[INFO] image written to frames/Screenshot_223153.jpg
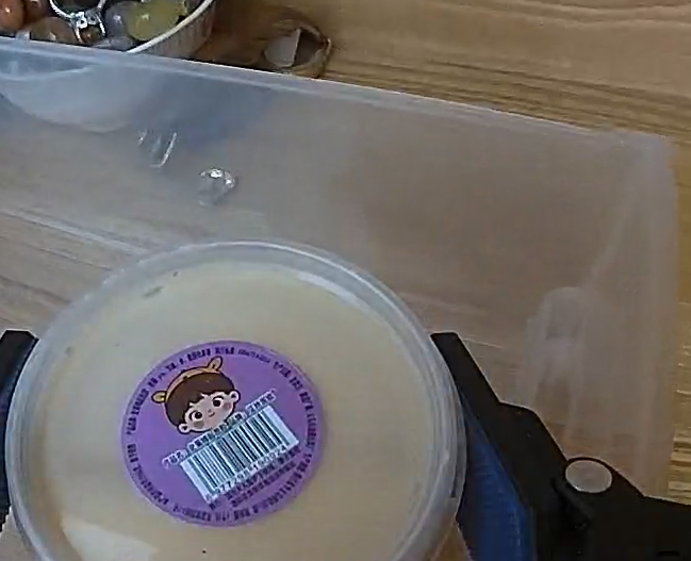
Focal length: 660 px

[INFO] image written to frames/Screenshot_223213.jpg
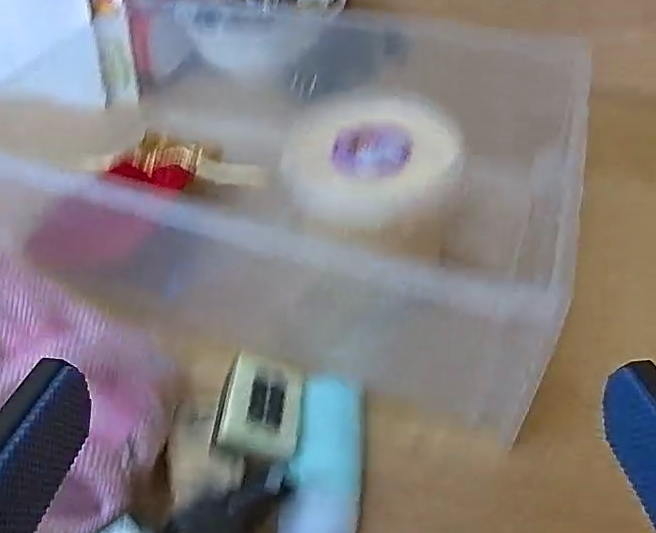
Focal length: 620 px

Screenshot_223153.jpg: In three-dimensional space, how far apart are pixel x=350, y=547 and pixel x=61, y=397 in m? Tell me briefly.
roughly 0.049 m
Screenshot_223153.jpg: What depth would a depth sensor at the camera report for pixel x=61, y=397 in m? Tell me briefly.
The depth is 0.095 m.
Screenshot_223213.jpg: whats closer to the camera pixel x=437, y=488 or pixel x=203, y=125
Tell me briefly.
The closer one is pixel x=437, y=488.
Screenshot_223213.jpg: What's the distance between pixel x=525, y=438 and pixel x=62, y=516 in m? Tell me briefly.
~0.160 m
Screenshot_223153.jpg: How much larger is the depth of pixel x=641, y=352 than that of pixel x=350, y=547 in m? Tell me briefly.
Something like 0.026 m.
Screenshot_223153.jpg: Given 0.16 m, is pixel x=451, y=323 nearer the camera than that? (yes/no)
No
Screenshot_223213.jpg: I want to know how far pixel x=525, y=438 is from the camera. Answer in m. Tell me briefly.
Around 0.212 m.
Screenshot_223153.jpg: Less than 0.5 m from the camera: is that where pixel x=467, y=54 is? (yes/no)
Yes
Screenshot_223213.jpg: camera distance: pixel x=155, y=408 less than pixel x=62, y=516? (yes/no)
No
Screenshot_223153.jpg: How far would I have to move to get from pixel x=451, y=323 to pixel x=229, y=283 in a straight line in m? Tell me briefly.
Estimated: 0.107 m.
